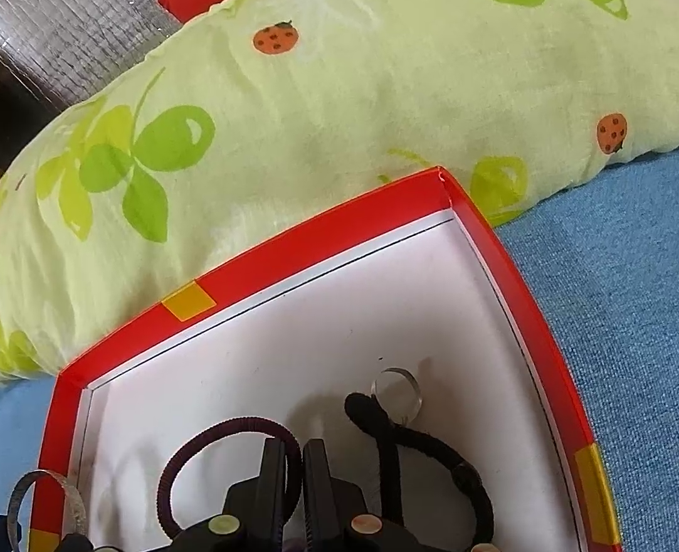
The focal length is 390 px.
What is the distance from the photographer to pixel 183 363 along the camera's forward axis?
18.8 cm

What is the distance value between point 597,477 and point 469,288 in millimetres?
86

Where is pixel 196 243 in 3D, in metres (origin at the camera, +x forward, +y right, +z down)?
(0.187, -0.072, -0.018)

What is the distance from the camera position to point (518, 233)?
6.21 inches

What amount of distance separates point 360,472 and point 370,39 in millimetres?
160

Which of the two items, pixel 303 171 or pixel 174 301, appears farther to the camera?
pixel 174 301

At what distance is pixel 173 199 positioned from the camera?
6.83 inches

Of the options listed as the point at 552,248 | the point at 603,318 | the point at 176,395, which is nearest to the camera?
the point at 603,318

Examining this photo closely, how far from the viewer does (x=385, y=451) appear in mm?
114

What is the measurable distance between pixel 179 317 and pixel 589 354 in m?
0.191

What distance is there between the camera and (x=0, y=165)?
1.832ft

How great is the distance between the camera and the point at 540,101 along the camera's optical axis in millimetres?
129

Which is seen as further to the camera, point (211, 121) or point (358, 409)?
point (211, 121)

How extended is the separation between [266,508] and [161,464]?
109mm

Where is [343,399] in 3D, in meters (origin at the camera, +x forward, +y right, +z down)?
(0.137, 0.002, 0.045)

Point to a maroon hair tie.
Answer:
(214, 471)

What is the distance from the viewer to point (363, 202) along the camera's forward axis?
15.9 cm

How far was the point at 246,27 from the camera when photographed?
0.150m
